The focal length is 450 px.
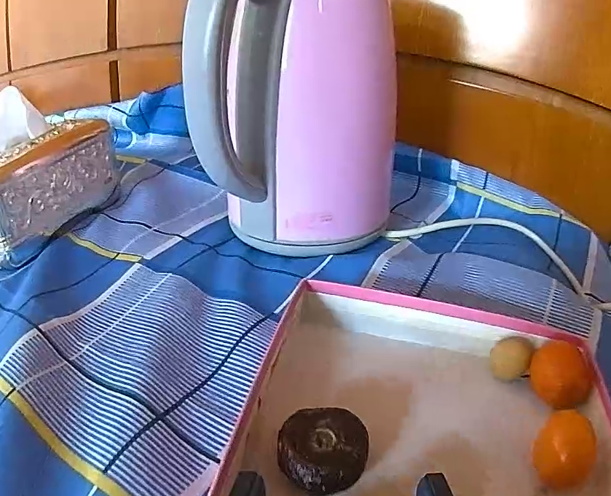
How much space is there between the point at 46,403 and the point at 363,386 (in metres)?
0.182

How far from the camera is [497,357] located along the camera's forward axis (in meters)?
0.242

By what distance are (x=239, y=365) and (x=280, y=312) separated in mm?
57

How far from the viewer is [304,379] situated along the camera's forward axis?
234mm

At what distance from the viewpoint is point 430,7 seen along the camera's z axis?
444 mm

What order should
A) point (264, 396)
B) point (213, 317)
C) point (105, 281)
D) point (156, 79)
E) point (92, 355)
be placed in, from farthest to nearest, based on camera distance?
1. point (156, 79)
2. point (105, 281)
3. point (213, 317)
4. point (92, 355)
5. point (264, 396)

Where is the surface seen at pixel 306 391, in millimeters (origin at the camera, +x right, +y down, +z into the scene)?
(0, 75, 227)

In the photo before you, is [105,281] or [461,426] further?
[105,281]

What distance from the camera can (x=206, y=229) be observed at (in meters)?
0.405

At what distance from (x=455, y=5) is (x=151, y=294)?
42.6 centimetres

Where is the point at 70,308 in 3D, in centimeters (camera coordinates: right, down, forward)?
(-17.8, 3.6, 30.4)

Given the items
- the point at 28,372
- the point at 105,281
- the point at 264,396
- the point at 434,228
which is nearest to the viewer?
the point at 264,396

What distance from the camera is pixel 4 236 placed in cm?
34.9

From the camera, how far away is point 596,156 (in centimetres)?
41.7

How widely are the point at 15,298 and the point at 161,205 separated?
183 mm

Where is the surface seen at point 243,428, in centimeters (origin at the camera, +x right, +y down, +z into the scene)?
(-2.7, 7.5, 17.6)

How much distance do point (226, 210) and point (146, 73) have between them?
0.381m

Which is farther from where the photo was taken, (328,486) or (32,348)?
(32,348)

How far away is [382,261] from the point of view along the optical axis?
34.5 centimetres

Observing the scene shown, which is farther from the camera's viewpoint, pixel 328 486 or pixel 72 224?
pixel 72 224

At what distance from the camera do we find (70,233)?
410 mm

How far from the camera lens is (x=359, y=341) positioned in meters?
0.267

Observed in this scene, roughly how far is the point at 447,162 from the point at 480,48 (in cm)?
14.1
